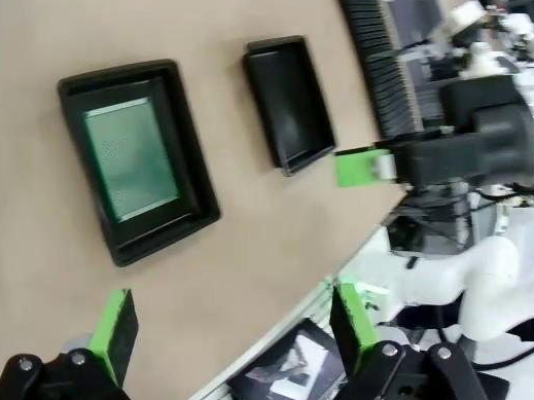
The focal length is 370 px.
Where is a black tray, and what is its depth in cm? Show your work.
Pixel: (280, 71)
Endpoints: (270, 40), (308, 164)
Span in the image = sqrt((308 - 270)^2 + (164 - 40)^2) = 130 px
True span: about 18.7 cm
Distance from the camera = focal length * true span / span in the image = 370 * 18.7 / 130 = 53.2 cm
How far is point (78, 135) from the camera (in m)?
0.320
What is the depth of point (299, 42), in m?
0.545
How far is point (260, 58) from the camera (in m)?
0.518
